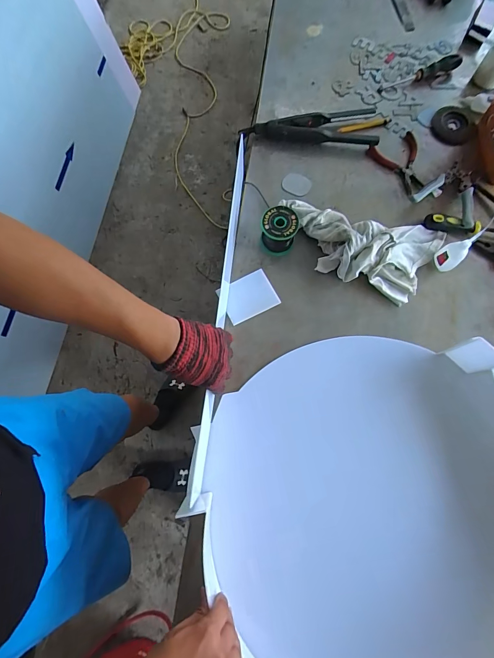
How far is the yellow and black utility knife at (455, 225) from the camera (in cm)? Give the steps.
Opposite edges: (423, 219), (480, 230)
Physical size across the view ≈ 11.5 cm
Size in pixels = √((480 − 423)² + (230 − 219)²) = 58 px
Focal length ≈ 330 px
Distance = focal length × physical size / size in pixels = 330 × 11.5 / 58 = 65.4 cm
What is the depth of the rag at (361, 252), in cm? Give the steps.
Opposite edges: (279, 202), (426, 264)
Physical size across the view ≈ 30.7 cm
Size in pixels = √((426 − 279)² + (264 − 202)²) = 160 px
Distance = focal length × physical size / size in pixels = 330 × 30.7 / 160 = 63.3 cm
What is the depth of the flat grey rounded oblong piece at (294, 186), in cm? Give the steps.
Opposite edges: (283, 178), (309, 191)
Physical size across the view ≈ 6.2 cm
Size in pixels = √((309 − 283)² + (191 − 178)²) = 29 px
Distance = focal length × physical size / size in pixels = 330 × 6.2 / 29 = 70.6 cm
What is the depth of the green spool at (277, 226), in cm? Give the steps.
Opposite edges: (280, 205), (280, 254)
Physical size across the view ≈ 9.5 cm
Size in pixels = 254 − 205 = 49 px
Distance = focal length × physical size / size in pixels = 330 × 9.5 / 49 = 64.0 cm
